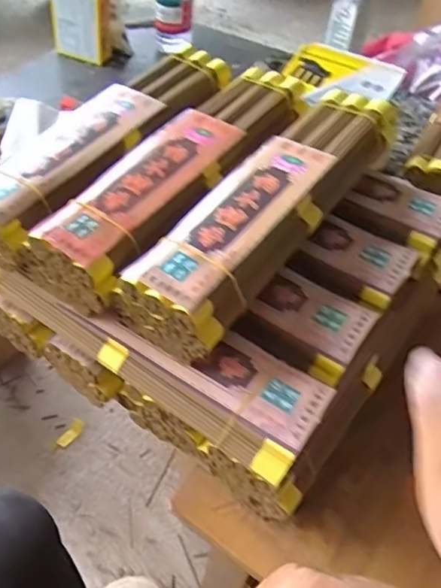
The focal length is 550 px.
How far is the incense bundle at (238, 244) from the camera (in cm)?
46.2
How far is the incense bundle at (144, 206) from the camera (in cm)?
49.0
